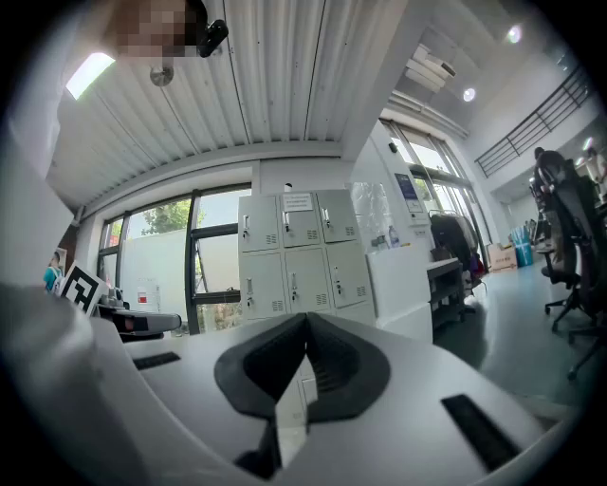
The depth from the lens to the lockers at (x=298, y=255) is 982 mm.
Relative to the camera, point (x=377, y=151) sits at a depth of 2011 mm.
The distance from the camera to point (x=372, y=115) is 1141 mm.
